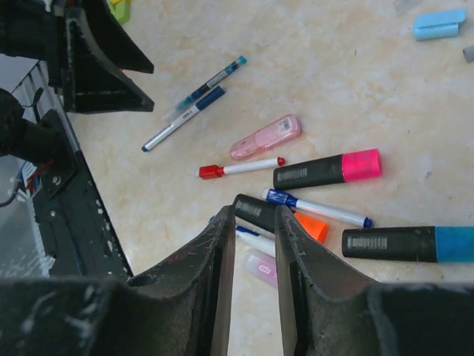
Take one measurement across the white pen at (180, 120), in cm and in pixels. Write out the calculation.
Physical span ≈ 13.9 cm
Edge pixels: (143, 150), (222, 88)
Apparent span = √((222 − 143)² + (150 − 88)²) = 100 px
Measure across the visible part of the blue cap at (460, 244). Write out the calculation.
Physical span ≈ 2.5 cm
Edge pixels: (460, 227), (460, 261)
Apparent span = 261 − 227 = 34 px
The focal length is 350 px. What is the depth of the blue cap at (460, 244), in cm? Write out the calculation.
Distance = focal length × physical span ÷ apparent span = 350 × 2.5 ÷ 34 = 25.7 cm
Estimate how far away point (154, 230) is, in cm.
42.1
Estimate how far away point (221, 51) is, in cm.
48.1
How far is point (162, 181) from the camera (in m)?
0.446
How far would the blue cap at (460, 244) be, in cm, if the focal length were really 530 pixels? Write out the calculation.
Distance = focal length × physical span ÷ apparent span = 530 × 2.5 ÷ 34 = 39.0 cm
